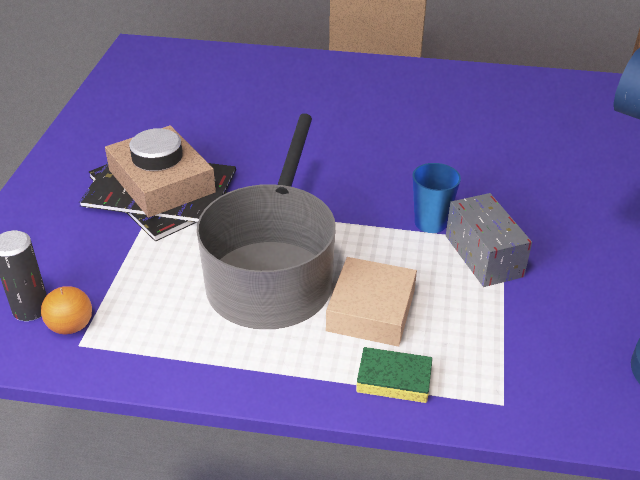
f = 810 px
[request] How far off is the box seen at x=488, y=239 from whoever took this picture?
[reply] 1.21 m
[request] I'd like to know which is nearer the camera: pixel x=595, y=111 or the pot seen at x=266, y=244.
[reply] the pot seen at x=266, y=244
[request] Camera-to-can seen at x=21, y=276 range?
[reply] 1.12 m
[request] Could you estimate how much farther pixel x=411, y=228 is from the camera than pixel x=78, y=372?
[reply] 0.24 m
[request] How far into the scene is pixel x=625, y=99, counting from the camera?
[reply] 1.07 m
